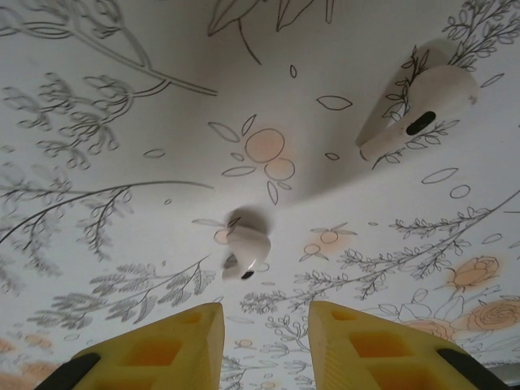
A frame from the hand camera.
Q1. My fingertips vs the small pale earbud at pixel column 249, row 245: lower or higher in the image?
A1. lower

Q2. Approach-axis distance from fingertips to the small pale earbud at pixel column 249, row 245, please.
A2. 27 millimeters

